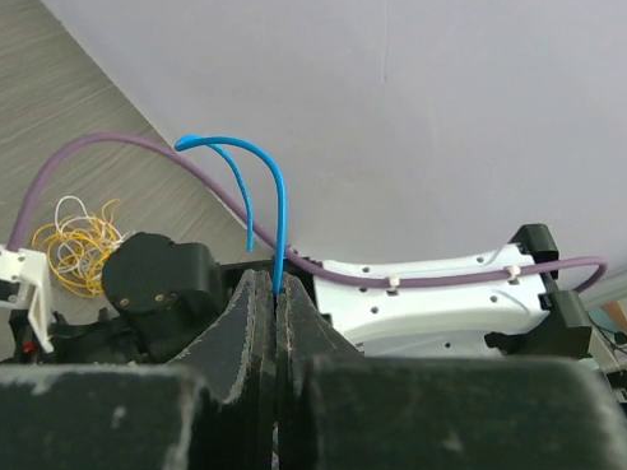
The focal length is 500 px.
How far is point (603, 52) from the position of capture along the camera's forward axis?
0.587m

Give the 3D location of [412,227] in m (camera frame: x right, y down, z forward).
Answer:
(0.151, -0.012, 0.779)

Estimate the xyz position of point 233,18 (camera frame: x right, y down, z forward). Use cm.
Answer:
(-11.1, -30.1, 68.1)

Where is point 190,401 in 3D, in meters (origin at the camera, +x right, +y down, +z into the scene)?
(-0.008, 0.011, 0.034)

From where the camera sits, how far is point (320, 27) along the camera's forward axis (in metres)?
0.657

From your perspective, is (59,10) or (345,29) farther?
(59,10)

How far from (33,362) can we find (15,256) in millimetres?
73

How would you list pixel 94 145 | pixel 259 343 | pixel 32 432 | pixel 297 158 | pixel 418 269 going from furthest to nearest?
pixel 297 158, pixel 94 145, pixel 418 269, pixel 259 343, pixel 32 432

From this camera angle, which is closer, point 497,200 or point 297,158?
point 497,200

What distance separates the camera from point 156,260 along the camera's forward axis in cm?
31.8

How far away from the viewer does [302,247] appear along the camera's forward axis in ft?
2.815

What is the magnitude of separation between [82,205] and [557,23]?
1.974 ft

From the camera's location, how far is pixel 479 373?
0.035 meters

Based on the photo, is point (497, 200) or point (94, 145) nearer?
point (94, 145)

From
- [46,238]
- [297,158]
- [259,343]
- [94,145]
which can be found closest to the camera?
[259,343]

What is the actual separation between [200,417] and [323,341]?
0.181 feet

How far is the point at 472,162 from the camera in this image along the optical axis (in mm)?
699

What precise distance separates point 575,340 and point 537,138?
13.84 inches

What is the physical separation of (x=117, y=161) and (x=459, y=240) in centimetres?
51.0

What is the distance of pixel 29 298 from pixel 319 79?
491 mm

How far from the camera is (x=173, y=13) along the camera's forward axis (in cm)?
70.0

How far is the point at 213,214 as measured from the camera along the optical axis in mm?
766

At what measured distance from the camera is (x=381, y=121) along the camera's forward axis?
2.310 ft
